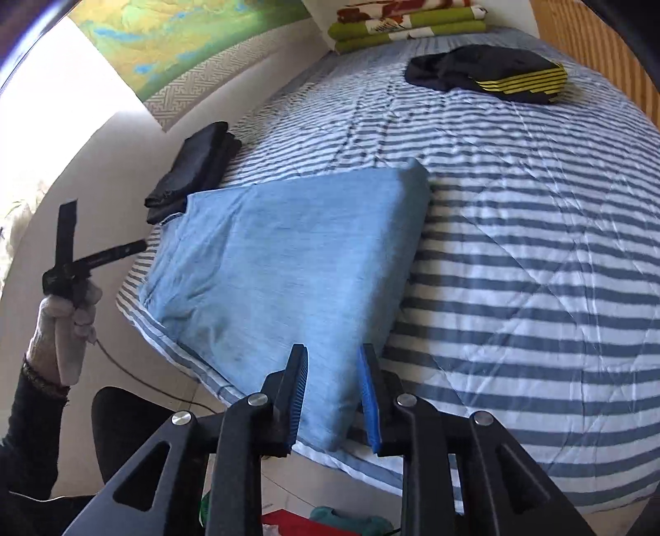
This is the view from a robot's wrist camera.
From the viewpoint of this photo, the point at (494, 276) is 162 millimeters away.
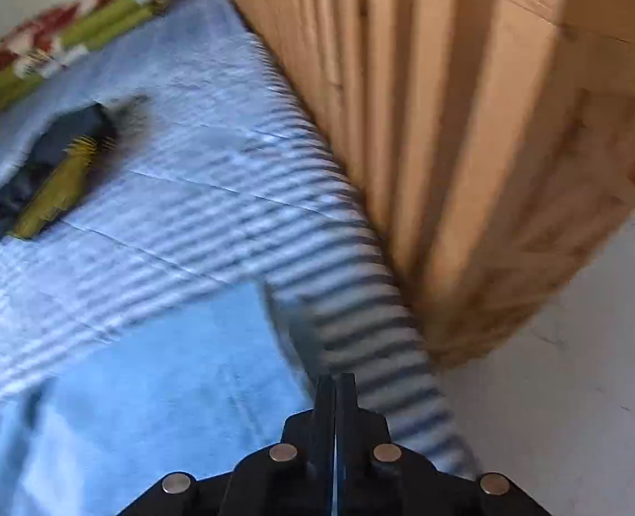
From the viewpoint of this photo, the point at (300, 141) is 388 millimeters away.
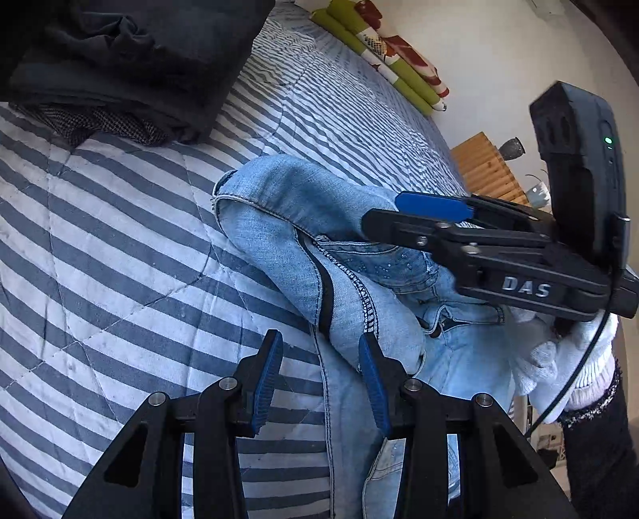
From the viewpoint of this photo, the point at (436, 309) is 193 millimeters away.
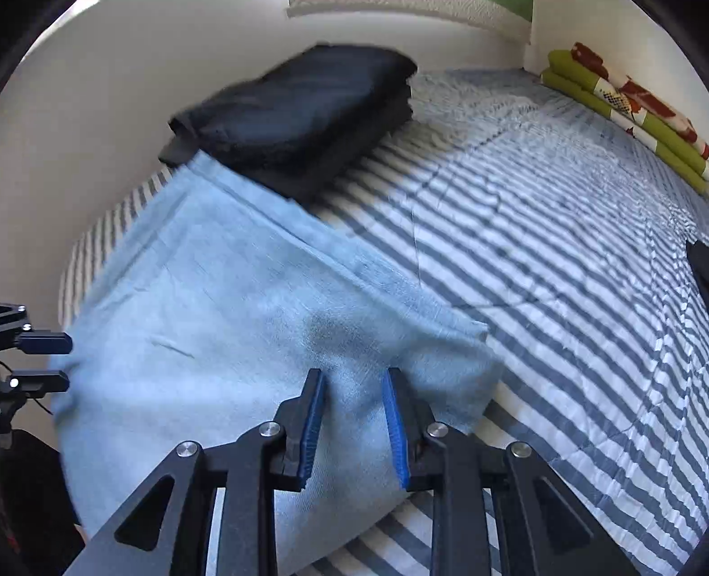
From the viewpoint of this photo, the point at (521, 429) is 148 millimeters away.
